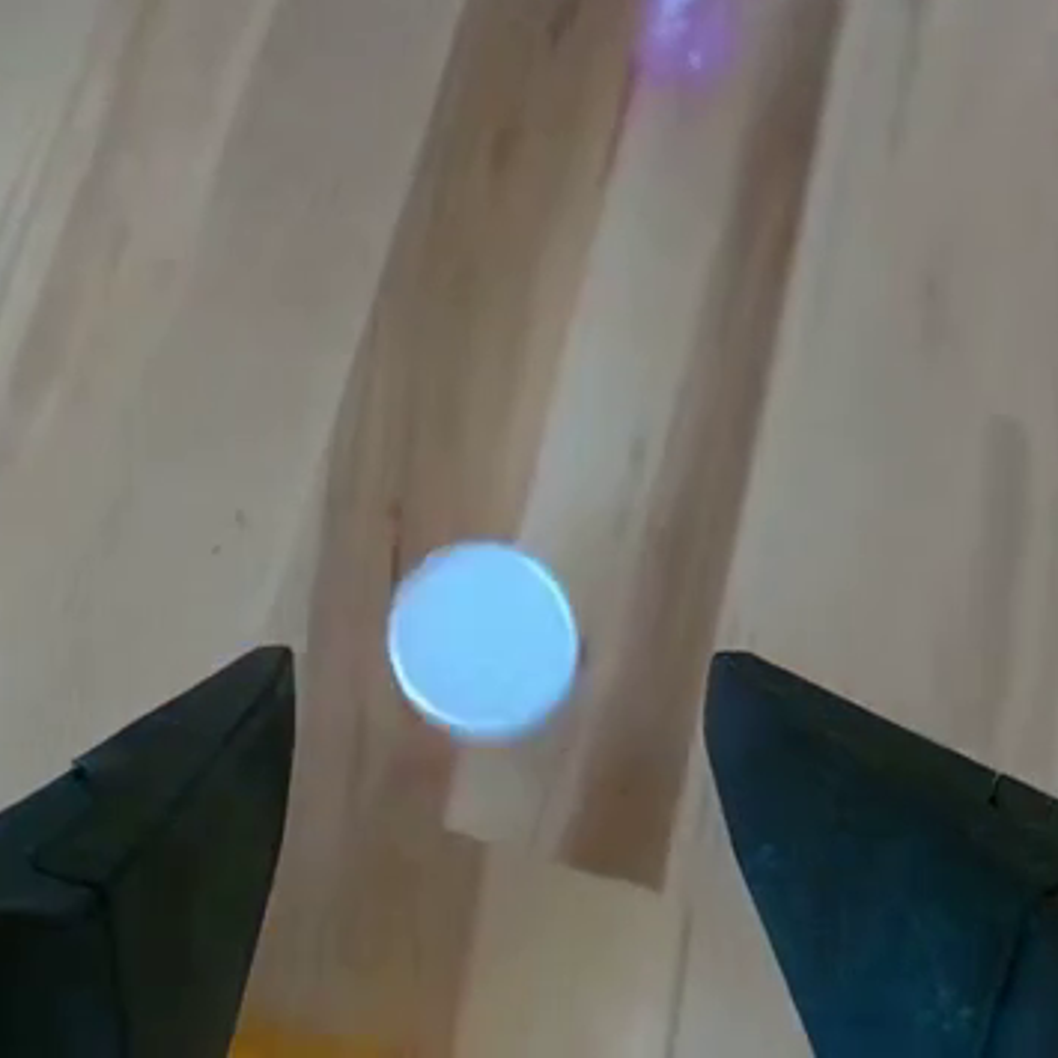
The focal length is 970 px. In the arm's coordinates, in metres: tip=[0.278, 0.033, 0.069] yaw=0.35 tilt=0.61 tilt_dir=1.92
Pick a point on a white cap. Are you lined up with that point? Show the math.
White cap: at (481, 630)
Spot straight below the gripper: (508, 712)
Error right in the picture ≈ -0.004 m
Error up in the picture ≈ 0.012 m
Picture right, in the arm's axes = (cos(yaw), sin(yaw)) = (cos(0.35), sin(0.35)) = (0.939, 0.343)
Picture up, in the arm's axes = (-sin(yaw), cos(yaw)) = (-0.343, 0.939)
Move = error right * picture right + error up * picture up = -0.004 * (0.939, 0.343) + 0.012 * (-0.343, 0.939) = (-0.008, 0.010) m
New position = tip + move = (0.278, 0.033) + (-0.008, 0.010) = (0.270, 0.043) m
Length of the move = sqrt((-0.008)^2 + 0.010^2) = 0.013 m
Lined up (within 0.02 m)? 0.013 < 0.02, so yes
